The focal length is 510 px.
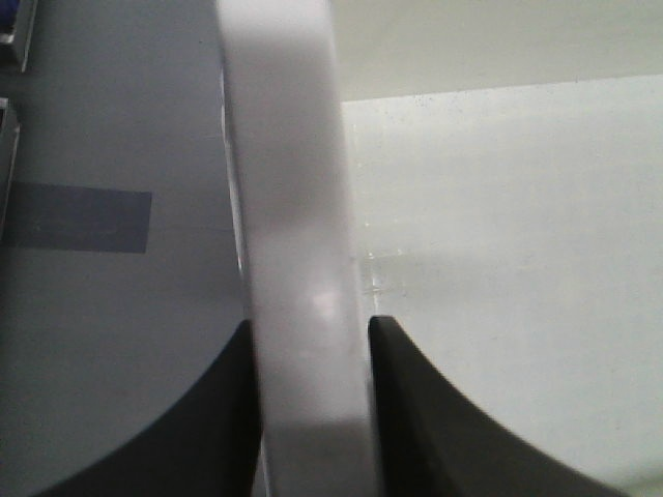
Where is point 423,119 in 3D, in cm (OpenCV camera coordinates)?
(10.7, -10.9, 52.7)

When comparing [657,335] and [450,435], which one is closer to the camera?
[450,435]

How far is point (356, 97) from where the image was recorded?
0.505 metres

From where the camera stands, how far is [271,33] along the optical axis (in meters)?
0.082

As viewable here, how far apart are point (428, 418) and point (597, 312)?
1.961 ft

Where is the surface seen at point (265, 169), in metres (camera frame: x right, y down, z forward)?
(-0.009, -0.009, 0.083)

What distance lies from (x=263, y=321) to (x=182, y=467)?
2.6cm

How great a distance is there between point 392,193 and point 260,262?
1.591ft

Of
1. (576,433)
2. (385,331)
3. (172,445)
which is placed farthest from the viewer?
(576,433)

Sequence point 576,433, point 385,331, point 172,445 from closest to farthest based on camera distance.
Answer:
point 172,445, point 385,331, point 576,433

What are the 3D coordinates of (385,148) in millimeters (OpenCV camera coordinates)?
(71, -83, 550)

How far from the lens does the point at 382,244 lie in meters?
0.550

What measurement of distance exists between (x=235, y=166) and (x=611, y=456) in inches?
24.09

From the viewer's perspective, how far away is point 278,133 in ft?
0.271

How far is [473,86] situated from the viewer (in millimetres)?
491

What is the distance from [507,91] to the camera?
1.799ft

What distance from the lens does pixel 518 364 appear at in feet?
1.681

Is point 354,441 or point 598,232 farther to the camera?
point 598,232

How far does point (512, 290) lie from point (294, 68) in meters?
0.520

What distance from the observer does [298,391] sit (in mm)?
85

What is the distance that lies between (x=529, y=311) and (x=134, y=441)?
546mm

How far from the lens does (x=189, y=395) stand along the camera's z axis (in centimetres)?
8.5

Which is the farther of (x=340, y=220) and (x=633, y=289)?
(x=633, y=289)
